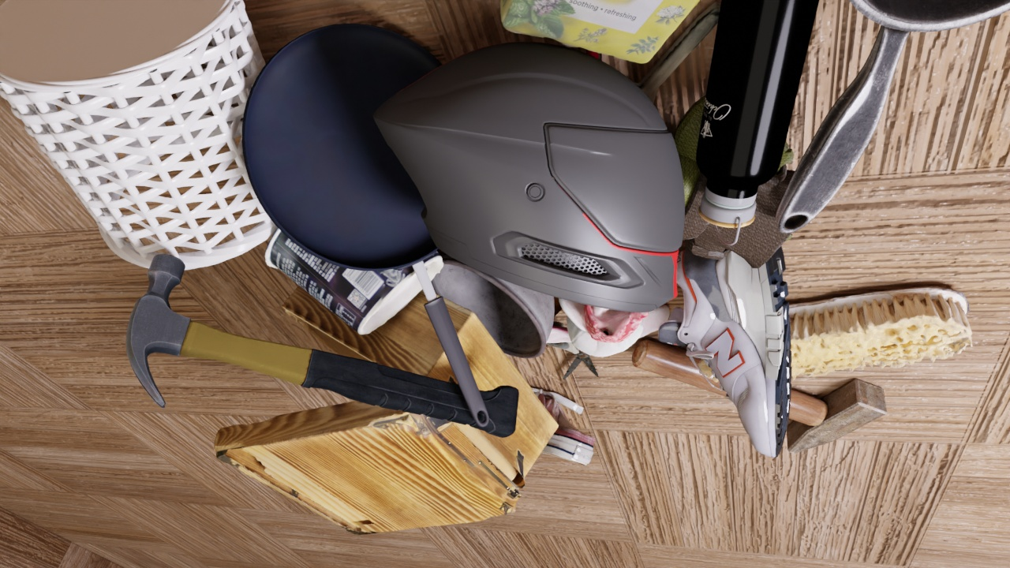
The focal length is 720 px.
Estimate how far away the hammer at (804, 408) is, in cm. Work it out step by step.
Edge pixels: (632, 361), (886, 411)
Physical size across the line of sight ≈ 32.7 cm
Size in pixels = √((886 - 632)² + (411 - 361)²) = 259 px
Distance from the camera = focal length × physical size / size in pixels = 720 × 32.7 / 259 = 90.9 cm
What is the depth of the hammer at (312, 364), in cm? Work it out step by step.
Edge pixels: (139, 297), (503, 436)
Physical size across the line of sight ≈ 33.0 cm
Size in pixels = √((503 - 139)² + (436 - 297)²) = 390 px
Distance from the camera = focal length × physical size / size in pixels = 720 × 33.0 / 390 = 60.9 cm
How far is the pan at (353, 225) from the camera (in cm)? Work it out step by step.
Edge pixels: (416, 42), (477, 426)
Physical size across the line of sight ≈ 32.6 cm
Size in pixels = √((477 - 416)² + (426 - 42)²) = 389 px
Distance from the camera = focal length × physical size / size in pixels = 720 × 32.6 / 389 = 60.3 cm
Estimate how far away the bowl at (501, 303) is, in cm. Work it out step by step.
Edge pixels: (433, 282), (552, 326)
Physical size across the line of sight ≈ 13.1 cm
Size in pixels = √((552 - 433)² + (326 - 282)²) = 127 px
Distance from the camera = focal length × physical size / size in pixels = 720 × 13.1 / 127 = 74.3 cm
